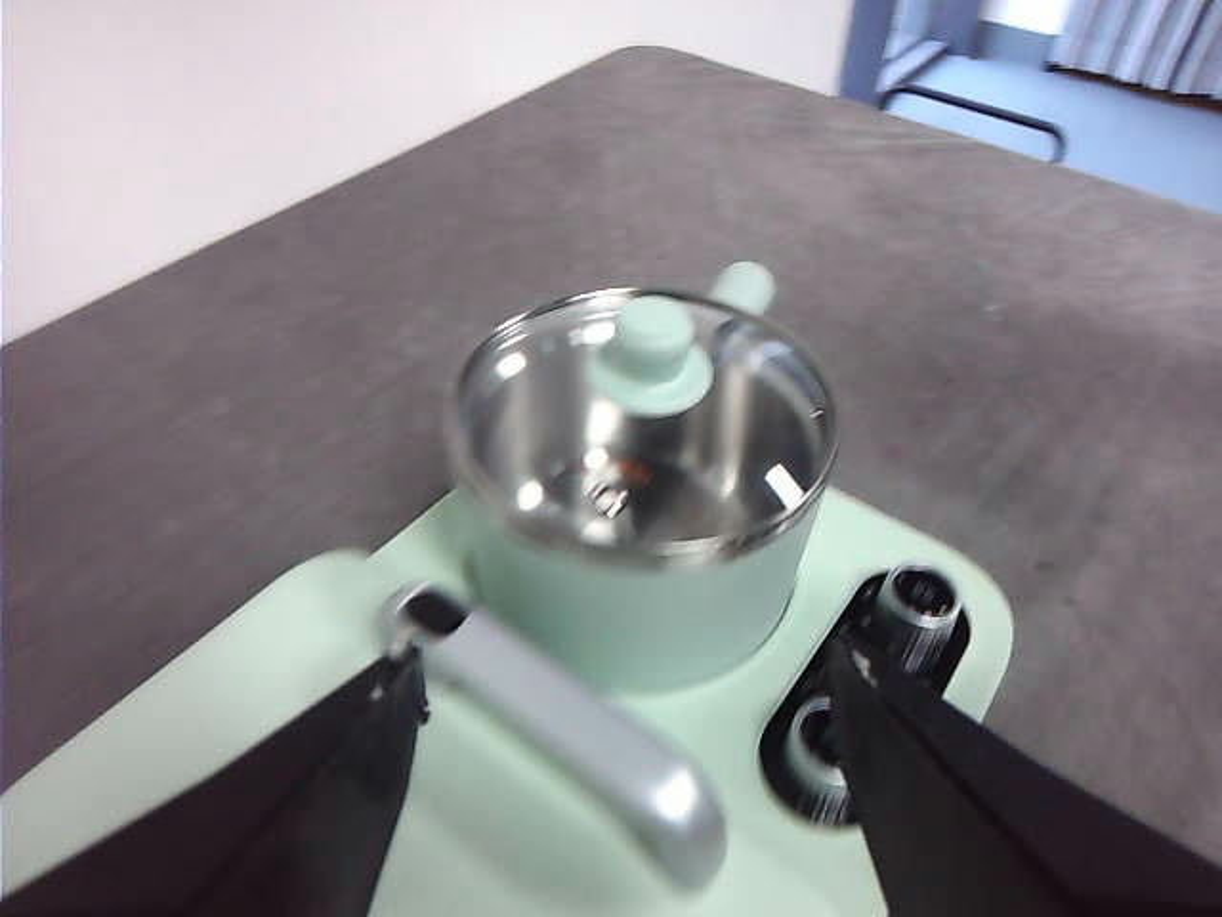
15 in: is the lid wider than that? No.
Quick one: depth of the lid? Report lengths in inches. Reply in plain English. 13.4 in from the camera.
